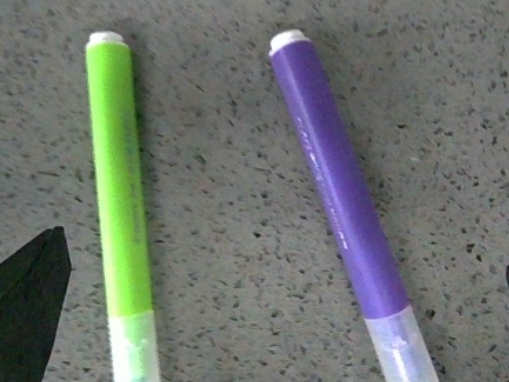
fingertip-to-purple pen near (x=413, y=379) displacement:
Right: 0.045 m; down: 0.075 m; forward: 0.028 m.
